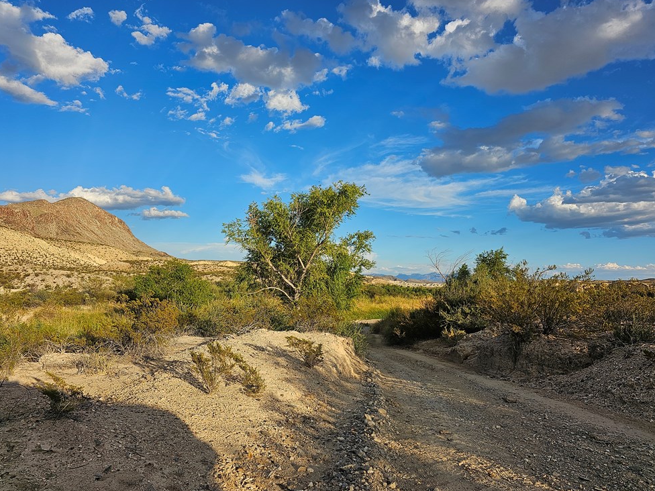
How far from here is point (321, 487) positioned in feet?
14.4

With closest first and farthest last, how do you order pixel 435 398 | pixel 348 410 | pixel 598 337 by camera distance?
pixel 348 410
pixel 435 398
pixel 598 337

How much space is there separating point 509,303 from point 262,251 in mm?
10585

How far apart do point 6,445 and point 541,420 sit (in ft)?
28.2

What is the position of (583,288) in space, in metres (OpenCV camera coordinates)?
(9.05, 1.54, 12.83)

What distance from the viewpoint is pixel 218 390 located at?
6.81 m

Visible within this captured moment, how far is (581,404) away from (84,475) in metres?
10.0

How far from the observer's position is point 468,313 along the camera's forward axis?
18.9 m

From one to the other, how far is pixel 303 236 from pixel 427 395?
1033cm

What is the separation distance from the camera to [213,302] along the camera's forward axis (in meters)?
13.9

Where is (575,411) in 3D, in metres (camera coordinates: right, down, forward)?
(5.49, 3.69, 8.01)

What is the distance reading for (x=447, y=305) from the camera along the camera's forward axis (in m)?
20.1

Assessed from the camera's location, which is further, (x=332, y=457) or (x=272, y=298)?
(x=272, y=298)

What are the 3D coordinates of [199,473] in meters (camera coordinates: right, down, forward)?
(-1.51, 2.69, 4.29)

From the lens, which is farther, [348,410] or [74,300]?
[74,300]

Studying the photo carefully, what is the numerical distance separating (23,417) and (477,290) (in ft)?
63.0

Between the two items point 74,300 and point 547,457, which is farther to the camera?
point 74,300

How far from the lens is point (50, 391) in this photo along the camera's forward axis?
4.68 metres

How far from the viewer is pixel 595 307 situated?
1213 cm

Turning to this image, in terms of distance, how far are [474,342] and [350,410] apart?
10.5 m

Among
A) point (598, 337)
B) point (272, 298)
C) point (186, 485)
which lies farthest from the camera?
point (272, 298)

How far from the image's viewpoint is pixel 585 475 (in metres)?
4.84

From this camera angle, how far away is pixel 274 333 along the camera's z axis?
38.0 feet
